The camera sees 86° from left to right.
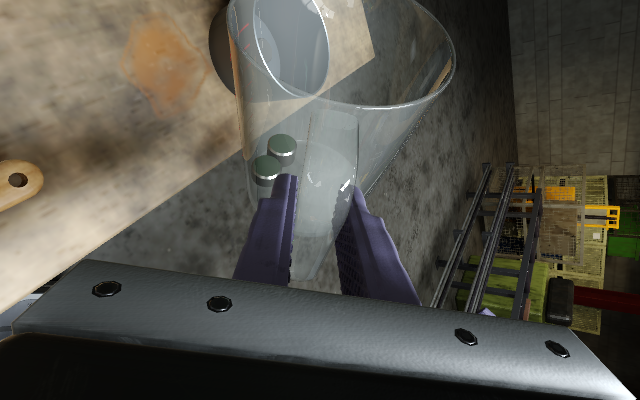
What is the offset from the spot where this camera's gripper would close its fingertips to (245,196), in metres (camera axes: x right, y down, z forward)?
(-0.329, -0.016, 1.344)

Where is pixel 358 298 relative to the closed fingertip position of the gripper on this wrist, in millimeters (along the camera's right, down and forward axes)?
(11, 22, -110)

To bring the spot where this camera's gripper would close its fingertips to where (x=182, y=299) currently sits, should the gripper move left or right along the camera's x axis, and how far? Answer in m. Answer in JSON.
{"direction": "left", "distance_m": 0.024}

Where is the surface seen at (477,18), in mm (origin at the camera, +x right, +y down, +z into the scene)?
(2111, -2432, 4614)

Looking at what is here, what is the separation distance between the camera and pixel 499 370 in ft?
0.211

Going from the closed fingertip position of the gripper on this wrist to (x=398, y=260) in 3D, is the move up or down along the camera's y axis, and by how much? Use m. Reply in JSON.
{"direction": "down", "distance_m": 0.021}

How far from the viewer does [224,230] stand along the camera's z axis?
4.741 ft

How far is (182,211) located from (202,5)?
3.505 ft

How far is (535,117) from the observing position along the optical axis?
706.4 centimetres

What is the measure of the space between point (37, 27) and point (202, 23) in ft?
0.446

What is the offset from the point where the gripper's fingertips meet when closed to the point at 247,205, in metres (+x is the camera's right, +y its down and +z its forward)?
(-0.322, 0.025, 1.355)

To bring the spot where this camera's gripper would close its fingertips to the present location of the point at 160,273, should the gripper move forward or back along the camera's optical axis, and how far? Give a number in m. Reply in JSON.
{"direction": "back", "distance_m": 0.115}

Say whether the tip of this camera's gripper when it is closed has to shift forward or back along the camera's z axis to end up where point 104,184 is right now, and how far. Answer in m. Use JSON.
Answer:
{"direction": "forward", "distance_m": 0.080}

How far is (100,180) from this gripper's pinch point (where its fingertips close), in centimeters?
18.4

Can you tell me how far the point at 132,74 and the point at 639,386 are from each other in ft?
45.171

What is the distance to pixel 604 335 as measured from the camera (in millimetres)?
9093

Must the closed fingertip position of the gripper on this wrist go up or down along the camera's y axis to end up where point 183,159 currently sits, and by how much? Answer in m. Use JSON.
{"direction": "up", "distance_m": 0.037}

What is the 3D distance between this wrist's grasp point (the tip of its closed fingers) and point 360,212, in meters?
0.043

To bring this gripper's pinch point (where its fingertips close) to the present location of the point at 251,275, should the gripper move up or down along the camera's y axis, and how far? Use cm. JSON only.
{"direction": "down", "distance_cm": 2.1}

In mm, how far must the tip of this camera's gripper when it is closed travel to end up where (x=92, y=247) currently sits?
189
